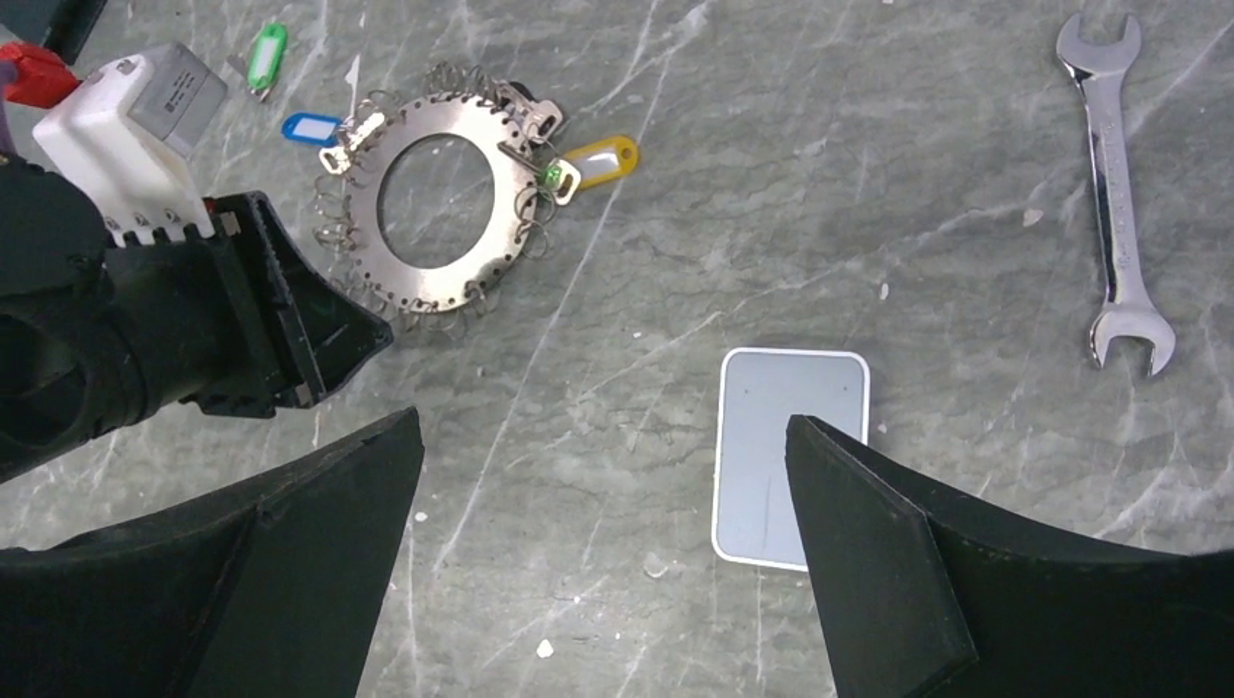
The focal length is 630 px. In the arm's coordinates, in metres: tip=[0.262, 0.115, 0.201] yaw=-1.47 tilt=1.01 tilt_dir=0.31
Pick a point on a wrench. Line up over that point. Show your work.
Wrench: at (1128, 319)
Going straight down, the gripper lands at: (727, 420)
Gap right in the picture ~ 0.177 m
Gap up in the picture ~ 0.045 m
Picture right, in the arm's axes = (cos(yaw), sin(yaw)) = (cos(-1.47), sin(-1.47)) = (0.101, -0.995)
Picture up, in the arm's axes = (-sin(yaw), cos(yaw)) = (0.995, 0.101)
Move = gap right * picture right + gap up * picture up = 0.177 * (0.101, -0.995) + 0.045 * (0.995, 0.101) = (0.063, -0.172) m
Goal = tip + move = (0.262, 0.115) + (0.063, -0.172) = (0.325, -0.057) m
Distance to move = sqrt(0.063**2 + (-0.172)**2) = 0.183 m
Already lined up (within 0.02 m)? 0.183 >= 0.02, so no
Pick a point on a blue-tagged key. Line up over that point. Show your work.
Blue-tagged key: at (306, 127)
Going straight down, the gripper lands at: (727, 420)
Gap right in the picture ~ -0.284 m
Gap up in the picture ~ 0.197 m
Picture right, in the arm's axes = (cos(yaw), sin(yaw)) = (cos(-1.47), sin(-1.47)) = (0.101, -0.995)
Picture up, in the arm's axes = (-sin(yaw), cos(yaw)) = (0.995, 0.101)
Move = gap right * picture right + gap up * picture up = -0.284 * (0.101, -0.995) + 0.197 * (0.995, 0.101) = (0.167, 0.302) m
Goal = tip + move = (0.262, 0.115) + (0.167, 0.302) = (0.429, 0.417) m
Distance to move = sqrt(0.167**2 + 0.302**2) = 0.345 m
Already lined up (within 0.02 m)? 0.345 >= 0.02, so no
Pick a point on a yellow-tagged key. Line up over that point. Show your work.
Yellow-tagged key: at (606, 160)
Going straight down, the gripper lands at: (727, 420)
Gap right in the picture ~ -0.068 m
Gap up in the picture ~ 0.146 m
Picture right, in the arm's axes = (cos(yaw), sin(yaw)) = (cos(-1.47), sin(-1.47)) = (0.101, -0.995)
Picture up, in the arm's axes = (-sin(yaw), cos(yaw)) = (0.995, 0.101)
Move = gap right * picture right + gap up * picture up = -0.068 * (0.101, -0.995) + 0.146 * (0.995, 0.101) = (0.138, 0.082) m
Goal = tip + move = (0.262, 0.115) + (0.138, 0.082) = (0.400, 0.197) m
Distance to move = sqrt(0.138**2 + 0.082**2) = 0.161 m
Already lined up (within 0.02 m)? 0.161 >= 0.02, so no
